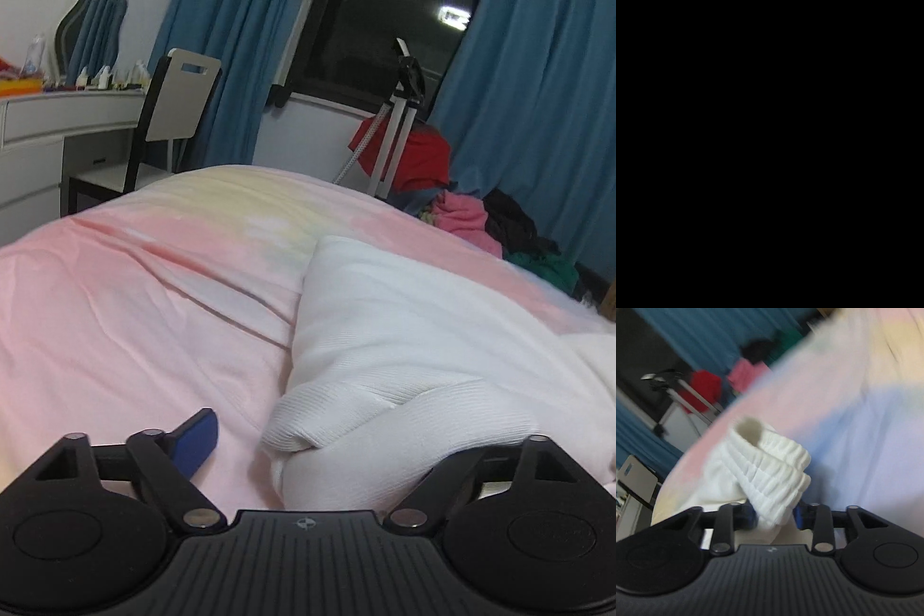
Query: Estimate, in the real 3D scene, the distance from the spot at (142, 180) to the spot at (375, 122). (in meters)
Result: Straight line: 0.95m.
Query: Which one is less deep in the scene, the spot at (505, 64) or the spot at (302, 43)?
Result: Going with the spot at (505, 64).
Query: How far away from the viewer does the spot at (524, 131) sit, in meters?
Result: Roughly 1.29m.
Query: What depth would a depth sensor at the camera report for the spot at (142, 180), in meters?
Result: Maybe 1.28m.
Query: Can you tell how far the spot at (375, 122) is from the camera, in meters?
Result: Its depth is about 1.16m.
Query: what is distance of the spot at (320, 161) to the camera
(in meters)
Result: It's roughly 1.75m from the lens.
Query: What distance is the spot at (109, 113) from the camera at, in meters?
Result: Roughly 1.05m from the viewpoint.
